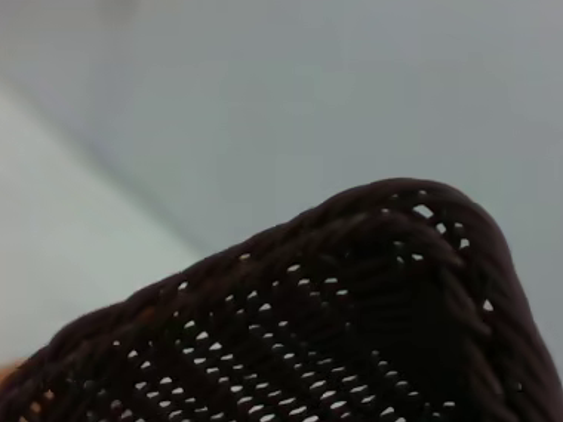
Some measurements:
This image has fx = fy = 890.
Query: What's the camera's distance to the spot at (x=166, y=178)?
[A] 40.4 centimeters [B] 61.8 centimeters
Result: [B]
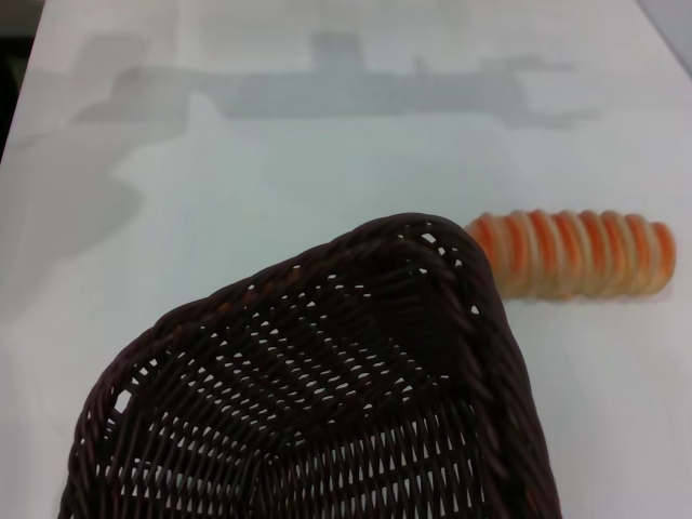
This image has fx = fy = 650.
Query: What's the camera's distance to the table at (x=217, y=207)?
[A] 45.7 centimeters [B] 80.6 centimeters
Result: [A]
